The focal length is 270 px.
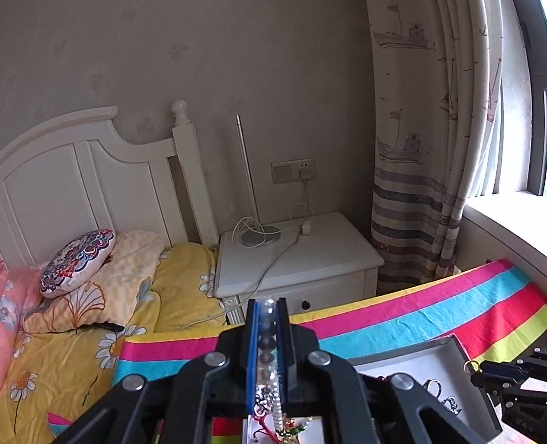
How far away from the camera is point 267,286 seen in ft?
2.51

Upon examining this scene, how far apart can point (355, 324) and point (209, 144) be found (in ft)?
2.80

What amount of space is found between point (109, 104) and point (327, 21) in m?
0.94

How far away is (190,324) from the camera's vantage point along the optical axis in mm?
685

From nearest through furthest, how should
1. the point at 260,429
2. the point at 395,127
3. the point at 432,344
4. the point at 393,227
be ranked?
the point at 260,429
the point at 432,344
the point at 395,127
the point at 393,227

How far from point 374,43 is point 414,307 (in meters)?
0.83

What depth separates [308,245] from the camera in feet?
3.04

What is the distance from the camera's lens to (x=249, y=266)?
0.86 m

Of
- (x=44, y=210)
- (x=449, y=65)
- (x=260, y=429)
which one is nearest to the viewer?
(x=260, y=429)

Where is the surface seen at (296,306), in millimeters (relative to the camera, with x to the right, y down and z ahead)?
(75, 266, 810)

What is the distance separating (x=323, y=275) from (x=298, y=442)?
0.58 m

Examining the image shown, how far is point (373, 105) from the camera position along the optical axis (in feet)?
3.27

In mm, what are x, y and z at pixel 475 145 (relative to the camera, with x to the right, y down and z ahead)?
(468, -188, 469)

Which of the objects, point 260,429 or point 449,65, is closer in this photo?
point 260,429

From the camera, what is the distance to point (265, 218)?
113.0 centimetres

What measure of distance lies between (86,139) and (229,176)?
2.094ft

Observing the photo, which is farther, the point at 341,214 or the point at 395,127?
the point at 341,214

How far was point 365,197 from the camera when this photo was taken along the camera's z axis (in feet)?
3.80

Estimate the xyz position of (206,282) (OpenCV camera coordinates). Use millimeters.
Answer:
(-219, 194, 830)

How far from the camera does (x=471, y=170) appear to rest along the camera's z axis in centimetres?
50.1

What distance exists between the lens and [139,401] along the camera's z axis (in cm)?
4.9

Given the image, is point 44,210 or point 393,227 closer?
point 393,227

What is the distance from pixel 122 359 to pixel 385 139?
2.984ft
